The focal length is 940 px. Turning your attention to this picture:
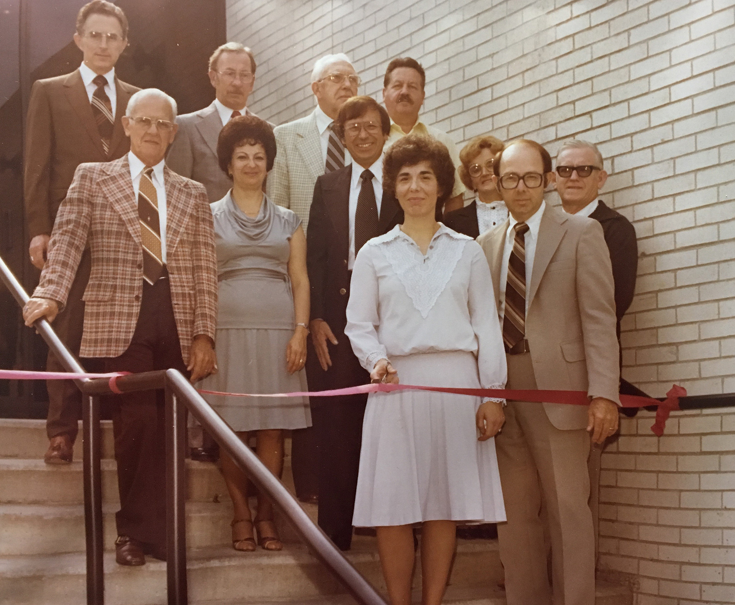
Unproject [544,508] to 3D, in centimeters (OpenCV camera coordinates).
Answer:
(53, 62, 281)

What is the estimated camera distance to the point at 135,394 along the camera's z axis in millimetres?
2726

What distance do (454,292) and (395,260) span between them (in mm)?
198

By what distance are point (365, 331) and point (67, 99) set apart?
135cm

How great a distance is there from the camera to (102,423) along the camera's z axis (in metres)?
3.02

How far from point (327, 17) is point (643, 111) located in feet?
4.42

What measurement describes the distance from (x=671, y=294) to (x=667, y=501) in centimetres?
67

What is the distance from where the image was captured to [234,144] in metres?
3.18

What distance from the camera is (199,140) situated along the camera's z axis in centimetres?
334

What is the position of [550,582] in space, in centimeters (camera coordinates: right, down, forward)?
(57, 87, 291)

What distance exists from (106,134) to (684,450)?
2.14 meters

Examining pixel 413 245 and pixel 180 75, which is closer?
pixel 413 245

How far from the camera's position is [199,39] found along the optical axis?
3.71 metres

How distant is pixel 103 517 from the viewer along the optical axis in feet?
8.16

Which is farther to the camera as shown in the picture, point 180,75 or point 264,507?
point 180,75

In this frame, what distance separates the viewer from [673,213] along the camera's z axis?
9.97ft

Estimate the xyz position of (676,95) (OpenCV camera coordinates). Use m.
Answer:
(1.00, -0.67, 3.02)

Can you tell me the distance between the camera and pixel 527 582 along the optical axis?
2.77 meters

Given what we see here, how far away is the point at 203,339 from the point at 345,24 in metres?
1.50

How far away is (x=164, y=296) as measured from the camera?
293 centimetres
